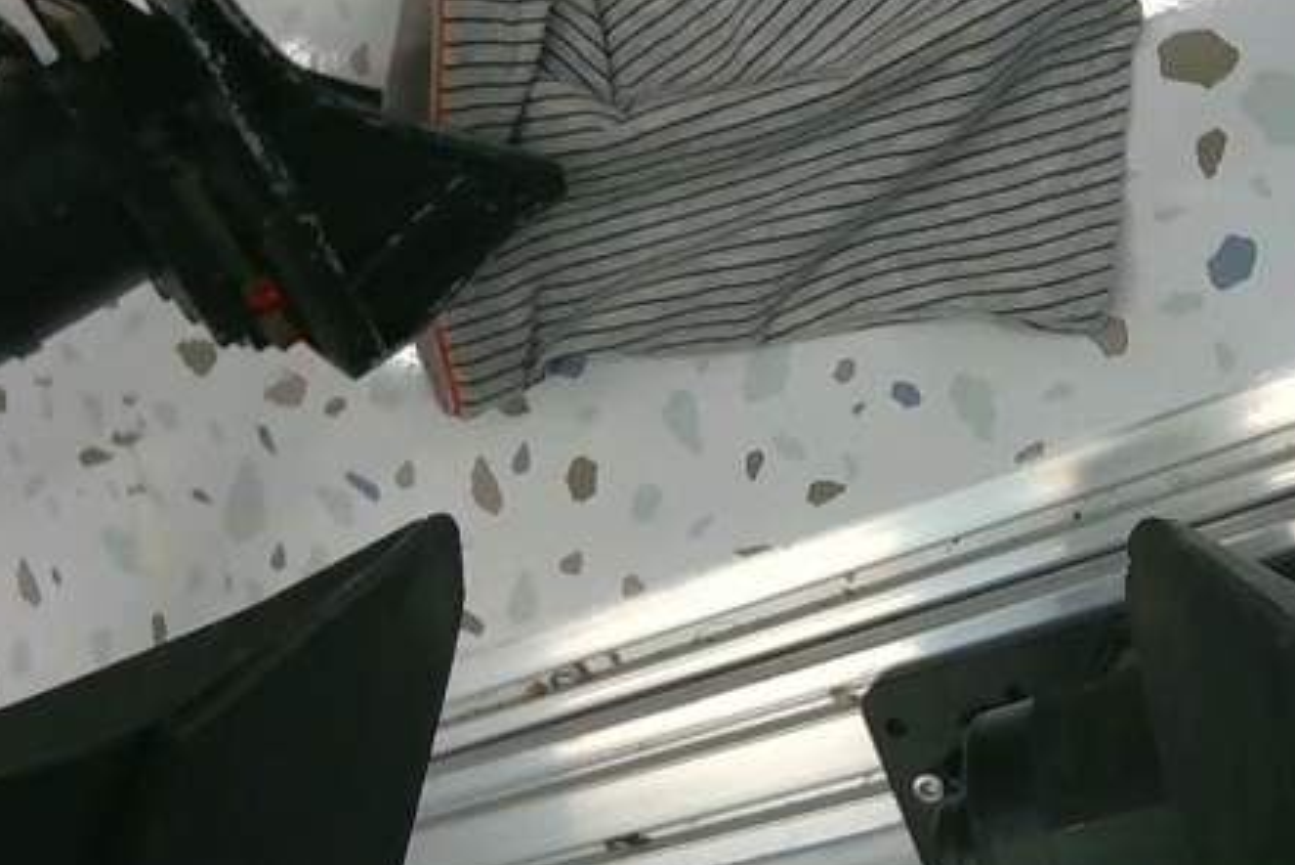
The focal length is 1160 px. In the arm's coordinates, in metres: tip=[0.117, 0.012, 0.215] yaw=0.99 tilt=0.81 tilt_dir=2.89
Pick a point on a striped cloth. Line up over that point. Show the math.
Striped cloth: pixel (821, 68)
Where the gripper would land: (1023, 384)
Gap right in the picture ≈ -0.057 m
Gap up in the picture ≈ 0.092 m
Picture right, in the arm's axes = (cos(yaw), sin(yaw)) = (cos(0.99), sin(0.99)) = (0.549, 0.836)
Picture up, in the arm's axes = (-sin(yaw), cos(yaw)) = (-0.836, 0.549)
Move = gap right × picture right + gap up × picture up = -0.057 × (0.549, 0.836) + 0.092 × (-0.836, 0.549) = (-0.108, 0.003) m
Goal = tip + move = (0.117, 0.012) + (-0.108, 0.003) = (0.009, 0.015) m
Distance to move = √((-0.108)² + 0.003²) = 0.108 m
Lined up before moving (within 0.02 m)? 0.108 ≥ 0.02, so no
